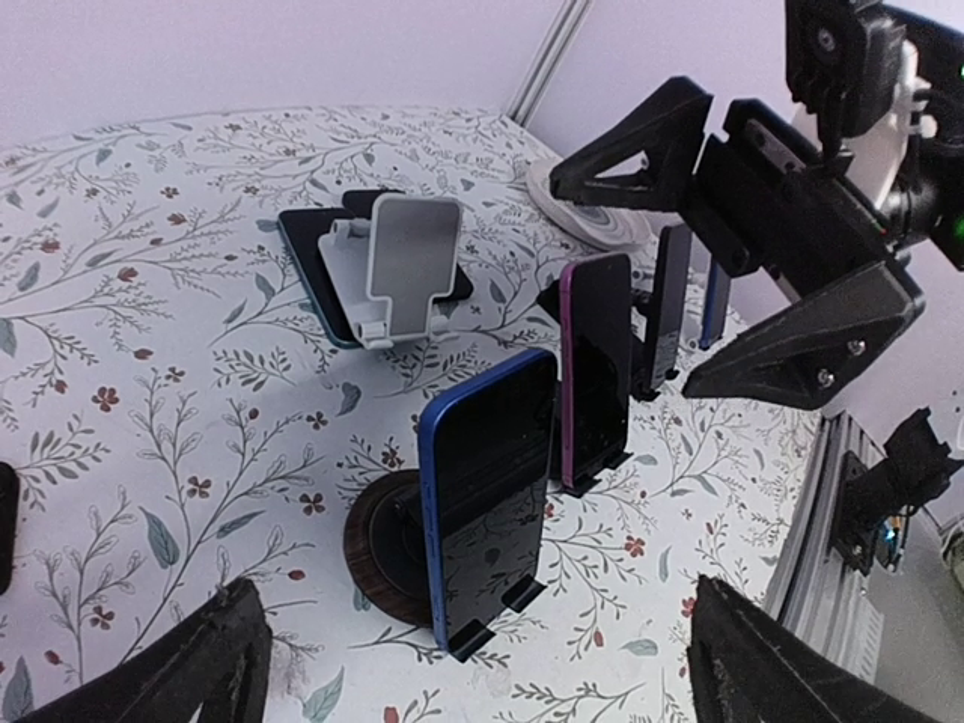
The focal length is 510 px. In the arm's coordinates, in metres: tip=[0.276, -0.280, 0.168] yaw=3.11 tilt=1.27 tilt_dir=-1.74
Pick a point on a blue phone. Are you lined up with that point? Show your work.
Blue phone: pixel (487, 428)
Spot straight below the gripper: (337, 693)
Error right in the image ≈ 0.020 m
Error up in the image ≈ 0.081 m
Image right, in the arm's axes = (cos(yaw), sin(yaw)) = (cos(3.11), sin(3.11)) = (-1.000, 0.032)
Image up, in the arm's axes = (-sin(yaw), cos(yaw)) = (-0.032, -1.000)
Move = error right · image right + error up · image up = 0.020 · (-1.000, 0.032) + 0.081 · (-0.032, -1.000) = (-0.023, -0.080) m
New position = tip + move = (0.276, -0.280) + (-0.023, -0.080) = (0.253, -0.360) m
Length of the move = √((-0.023)² + (-0.080)²) = 0.083 m
Lined up (within 0.02 m)? 0.083 ≥ 0.02, so no
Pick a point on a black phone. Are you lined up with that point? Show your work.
Black phone: pixel (303, 225)
Spot straight below the gripper: (337, 693)
Error right in the image ≈ -0.092 m
Error up in the image ≈ 0.322 m
Image right, in the arm's axes = (cos(yaw), sin(yaw)) = (cos(3.11), sin(3.11)) = (-1.000, 0.032)
Image up, in the arm's axes = (-sin(yaw), cos(yaw)) = (-0.032, -1.000)
Move = error right · image right + error up · image up = -0.092 · (-1.000, 0.032) + 0.322 · (-0.032, -1.000) = (0.082, -0.325) m
New position = tip + move = (0.276, -0.280) + (0.082, -0.325) = (0.358, -0.605) m
Length of the move = √(0.082² + (-0.325)²) = 0.335 m
Lined up (within 0.02 m)? 0.335 ≥ 0.02, so no
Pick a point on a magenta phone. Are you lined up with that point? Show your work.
Magenta phone: pixel (594, 285)
Spot straight below the gripper: (337, 693)
Error right in the image ≈ 0.090 m
Error up in the image ≈ 0.205 m
Image right, in the arm's axes = (cos(yaw), sin(yaw)) = (cos(3.11), sin(3.11)) = (-1.000, 0.032)
Image up, in the arm's axes = (-sin(yaw), cos(yaw)) = (-0.032, -1.000)
Move = error right · image right + error up · image up = 0.090 · (-1.000, 0.032) + 0.205 · (-0.032, -1.000) = (-0.097, -0.202) m
New position = tip + move = (0.276, -0.280) + (-0.097, -0.202) = (0.179, -0.482) m
Length of the move = √((-0.097)² + (-0.202)²) = 0.224 m
Lined up (within 0.02 m)? 0.224 ≥ 0.02, so no
